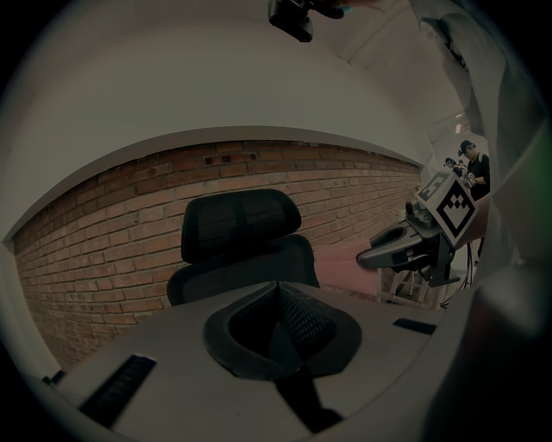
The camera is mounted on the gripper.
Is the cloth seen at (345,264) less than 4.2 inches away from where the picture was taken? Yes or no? no
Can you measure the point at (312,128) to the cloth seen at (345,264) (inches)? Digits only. 24.3
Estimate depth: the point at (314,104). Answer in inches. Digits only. 21.7
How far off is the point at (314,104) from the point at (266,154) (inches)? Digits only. 15.7
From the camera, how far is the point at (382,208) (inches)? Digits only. 35.8
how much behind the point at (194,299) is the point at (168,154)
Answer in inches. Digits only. 4.8
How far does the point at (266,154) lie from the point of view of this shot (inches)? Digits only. 23.6
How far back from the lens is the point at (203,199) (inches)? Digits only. 13.0
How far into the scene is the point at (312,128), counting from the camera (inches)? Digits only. 20.9
